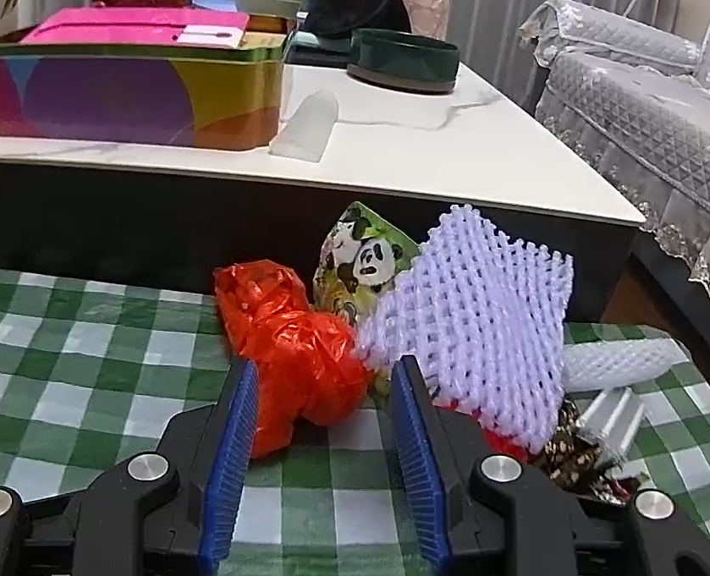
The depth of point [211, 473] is 3.2 inches.
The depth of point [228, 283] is 13.7 inches.
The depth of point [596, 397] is 12.4 inches.
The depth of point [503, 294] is 10.3 inches.
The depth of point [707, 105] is 45.7 inches.
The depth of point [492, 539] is 2.8 inches.
